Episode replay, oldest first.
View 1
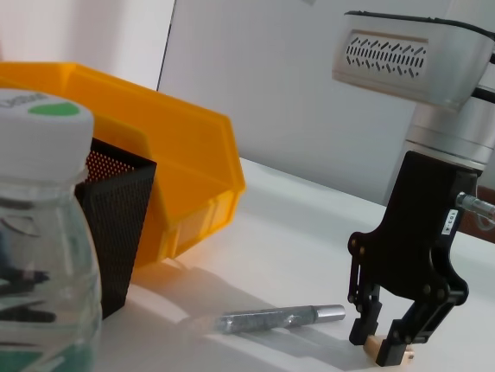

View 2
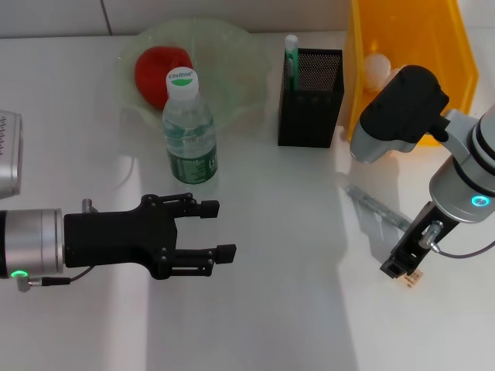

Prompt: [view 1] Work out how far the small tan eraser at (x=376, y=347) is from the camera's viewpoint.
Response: roughly 38.9cm

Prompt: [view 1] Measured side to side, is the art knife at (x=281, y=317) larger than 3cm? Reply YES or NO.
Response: NO

